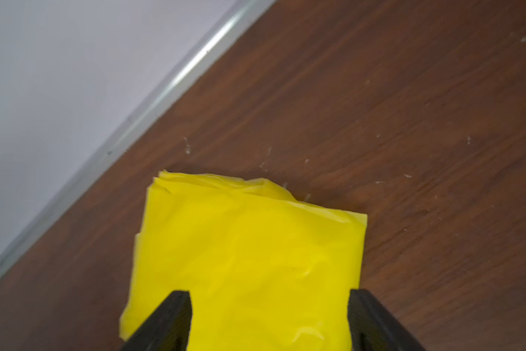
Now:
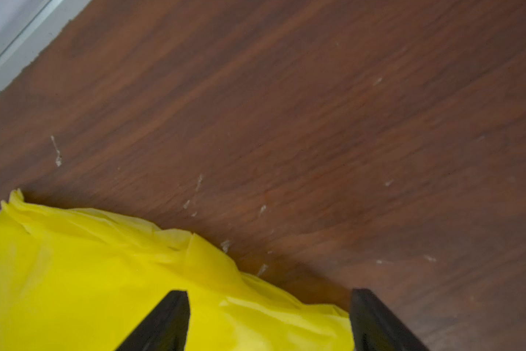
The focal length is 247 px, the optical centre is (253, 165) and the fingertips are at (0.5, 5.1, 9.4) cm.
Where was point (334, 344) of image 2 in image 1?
[351, 230]
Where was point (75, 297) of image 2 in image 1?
[197, 221]
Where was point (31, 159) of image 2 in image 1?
[172, 152]
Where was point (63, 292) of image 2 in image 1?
[190, 220]
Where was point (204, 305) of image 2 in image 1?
[273, 209]
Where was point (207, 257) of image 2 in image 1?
[275, 189]
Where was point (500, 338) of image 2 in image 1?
[456, 219]
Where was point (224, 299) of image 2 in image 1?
[285, 202]
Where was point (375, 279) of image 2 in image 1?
[376, 193]
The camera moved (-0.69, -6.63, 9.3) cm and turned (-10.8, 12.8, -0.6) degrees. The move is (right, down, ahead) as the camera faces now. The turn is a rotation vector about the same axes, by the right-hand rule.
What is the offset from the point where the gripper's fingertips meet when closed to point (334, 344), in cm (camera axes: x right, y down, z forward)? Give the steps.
In image 1: (351, 230)
Lens distortion: small
With the camera's turn undone = (351, 230) rotated by (10.8, -12.8, 0.6) degrees = (289, 180)
Parallax in y = 180 - 344 = -164 px
Pixels from centre = 180 - 165 = 15 px
Depth = (focal length · move down - pixels from centre · move ahead) / parallax = (247 · (-6.63) - 15 · 9.3) / (-164) = (-1637.61 - 139.5) / (-164) = -1777.11 / (-164) = 10.8 cm
Right of the camera ≈ 3.5 cm
Down from the camera ≈ 7.3 cm
From the fingertips = (right, down, depth) - fingertips = (3.5, 7.3, 10.8) - (0.5, 5.1, 9.4) = (3.0, 2.2, 1.4) cm
Is that point where the fingertips would close? no
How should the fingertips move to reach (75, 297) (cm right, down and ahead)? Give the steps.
In image 1: (197, 221)
Lens distortion: small
With the camera's turn undone = (197, 221) rotated by (10.8, -12.8, 0.6) degrees = (137, 175)
Parallax in y = 175 - 297 = -122 px
Pixels from centre = 175 - 165 = 10 px
Depth = (focal length · move down - pixels from centre · move ahead) / parallax = (247 · (-6.63) - 10 · 9.3) / (-122) = (-1637.61 - 93) / (-122) = -1730.61 / (-122) = 14.2 cm
Right of the camera ≈ -10.3 cm
Down from the camera ≈ 7.1 cm
From the fingertips = (right, down, depth) - fingertips = (-10.3, 7.1, 14.2) - (0.5, 5.1, 9.4) = (-10.8, 2.0, 4.8) cm
Is that point where the fingertips would close? no
